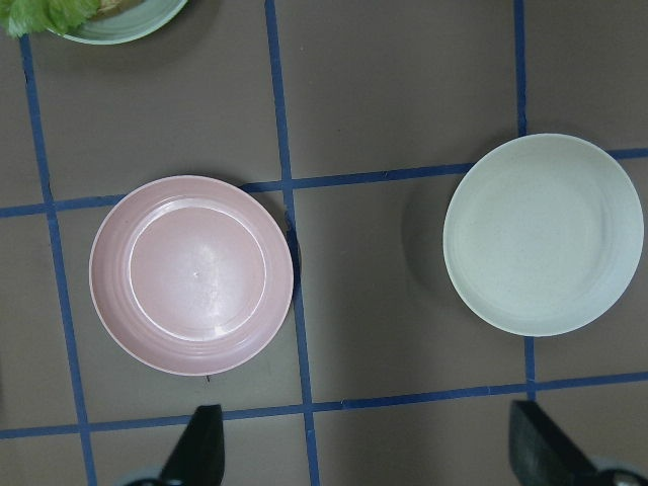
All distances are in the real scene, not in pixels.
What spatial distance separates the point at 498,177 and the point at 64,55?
44.9cm

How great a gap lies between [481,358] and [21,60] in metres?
0.562

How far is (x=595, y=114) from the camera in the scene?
476 mm

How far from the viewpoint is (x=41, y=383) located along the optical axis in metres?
0.503

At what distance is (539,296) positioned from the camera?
49.0cm

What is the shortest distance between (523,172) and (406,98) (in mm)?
140

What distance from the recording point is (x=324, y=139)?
0.476 meters

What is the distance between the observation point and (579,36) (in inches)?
18.39

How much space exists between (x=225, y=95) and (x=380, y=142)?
0.163 m

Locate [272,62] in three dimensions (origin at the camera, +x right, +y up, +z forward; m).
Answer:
(-0.055, 0.179, 0.466)

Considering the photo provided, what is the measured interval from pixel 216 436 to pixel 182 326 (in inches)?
14.80

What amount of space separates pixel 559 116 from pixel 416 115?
146 millimetres

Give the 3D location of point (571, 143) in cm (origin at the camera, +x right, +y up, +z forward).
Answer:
(23.5, 9.6, 45.3)

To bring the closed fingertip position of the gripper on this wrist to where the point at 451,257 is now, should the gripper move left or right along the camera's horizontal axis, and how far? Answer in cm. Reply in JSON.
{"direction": "right", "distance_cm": 11.2}

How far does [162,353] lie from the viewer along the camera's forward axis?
0.489 metres

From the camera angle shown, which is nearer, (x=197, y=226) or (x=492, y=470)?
(x=197, y=226)

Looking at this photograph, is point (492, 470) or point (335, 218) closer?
point (335, 218)

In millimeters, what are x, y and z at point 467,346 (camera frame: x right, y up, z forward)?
(149, -112, 503)

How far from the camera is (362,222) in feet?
1.596

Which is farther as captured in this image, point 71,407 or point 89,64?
point 71,407

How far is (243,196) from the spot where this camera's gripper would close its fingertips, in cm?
33.8

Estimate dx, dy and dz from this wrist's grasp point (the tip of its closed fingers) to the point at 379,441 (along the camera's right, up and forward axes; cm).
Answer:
(4.4, -16.1, 35.5)

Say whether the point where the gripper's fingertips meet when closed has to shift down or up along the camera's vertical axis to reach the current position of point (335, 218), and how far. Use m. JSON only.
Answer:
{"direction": "up", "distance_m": 0.083}

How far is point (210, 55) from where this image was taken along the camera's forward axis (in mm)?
464

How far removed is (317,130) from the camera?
475mm
